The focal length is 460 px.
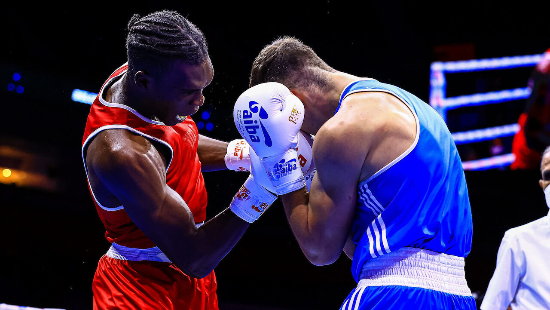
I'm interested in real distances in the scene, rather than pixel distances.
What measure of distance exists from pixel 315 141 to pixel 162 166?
2.21 feet

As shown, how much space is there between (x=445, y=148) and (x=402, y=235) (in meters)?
0.39

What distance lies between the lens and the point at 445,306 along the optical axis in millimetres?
1505

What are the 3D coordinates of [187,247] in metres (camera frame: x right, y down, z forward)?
(-0.35, 0.37, 1.86)

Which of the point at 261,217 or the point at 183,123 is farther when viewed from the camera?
the point at 261,217

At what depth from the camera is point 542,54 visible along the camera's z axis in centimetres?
560

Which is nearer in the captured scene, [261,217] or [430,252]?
[430,252]

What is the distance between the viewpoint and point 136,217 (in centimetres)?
182

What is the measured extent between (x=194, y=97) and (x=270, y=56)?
374 millimetres

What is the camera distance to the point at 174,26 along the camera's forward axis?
195cm

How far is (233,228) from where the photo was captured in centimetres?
193

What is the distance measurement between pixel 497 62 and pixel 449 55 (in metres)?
0.58

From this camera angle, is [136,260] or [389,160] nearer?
[389,160]

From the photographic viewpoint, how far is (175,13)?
2059mm

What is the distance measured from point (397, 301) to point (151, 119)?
1.23 meters

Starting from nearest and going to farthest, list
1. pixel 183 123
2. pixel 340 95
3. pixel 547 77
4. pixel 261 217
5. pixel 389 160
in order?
pixel 389 160
pixel 340 95
pixel 183 123
pixel 547 77
pixel 261 217

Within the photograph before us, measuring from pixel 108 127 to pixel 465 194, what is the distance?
141cm

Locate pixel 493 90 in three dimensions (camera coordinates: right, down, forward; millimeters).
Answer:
(2734, -806, 5770)

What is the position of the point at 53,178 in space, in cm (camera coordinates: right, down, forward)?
(-341, 36, 711)

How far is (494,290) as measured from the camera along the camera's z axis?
3189 mm

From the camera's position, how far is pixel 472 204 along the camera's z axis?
20.2 feet

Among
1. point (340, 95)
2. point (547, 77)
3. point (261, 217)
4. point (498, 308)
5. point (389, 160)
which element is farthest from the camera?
point (261, 217)

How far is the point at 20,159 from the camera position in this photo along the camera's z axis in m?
7.06
